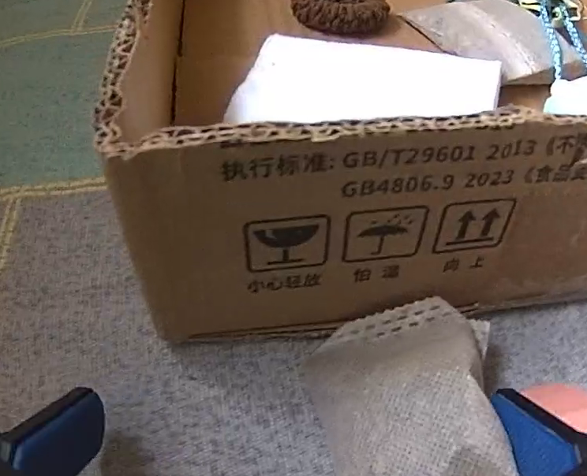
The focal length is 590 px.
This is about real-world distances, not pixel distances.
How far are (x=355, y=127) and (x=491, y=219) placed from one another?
0.049m

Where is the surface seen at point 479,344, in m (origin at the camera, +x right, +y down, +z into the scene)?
(0.051, 0.029, 0.154)

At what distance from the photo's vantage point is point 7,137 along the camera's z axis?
0.234 metres

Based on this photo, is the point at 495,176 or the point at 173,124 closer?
the point at 495,176

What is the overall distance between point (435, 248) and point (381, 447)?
0.052 m

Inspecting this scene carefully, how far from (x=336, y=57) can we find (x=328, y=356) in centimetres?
12.1

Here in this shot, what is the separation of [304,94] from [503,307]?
102mm

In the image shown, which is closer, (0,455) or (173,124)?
(0,455)

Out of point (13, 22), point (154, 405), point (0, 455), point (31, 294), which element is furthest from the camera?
point (13, 22)

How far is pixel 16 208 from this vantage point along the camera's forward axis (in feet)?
0.675

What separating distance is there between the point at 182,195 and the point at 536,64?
17.2cm

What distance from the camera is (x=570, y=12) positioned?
0.244m

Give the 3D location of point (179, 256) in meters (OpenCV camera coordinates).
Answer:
(-0.027, 0.004, 0.137)

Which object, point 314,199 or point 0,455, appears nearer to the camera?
point 0,455

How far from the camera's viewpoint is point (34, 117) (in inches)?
9.54

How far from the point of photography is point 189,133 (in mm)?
115

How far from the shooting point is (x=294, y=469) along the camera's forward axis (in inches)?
5.78

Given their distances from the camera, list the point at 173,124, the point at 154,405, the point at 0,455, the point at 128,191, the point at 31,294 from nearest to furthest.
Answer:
1. the point at 0,455
2. the point at 128,191
3. the point at 154,405
4. the point at 31,294
5. the point at 173,124

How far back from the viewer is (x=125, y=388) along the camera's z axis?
161 mm

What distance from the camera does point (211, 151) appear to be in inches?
4.49

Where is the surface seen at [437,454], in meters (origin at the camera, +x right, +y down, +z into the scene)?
(0.034, 0.050, 0.128)

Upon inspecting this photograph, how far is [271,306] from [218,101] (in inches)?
3.82

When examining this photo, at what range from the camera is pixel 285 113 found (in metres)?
0.202
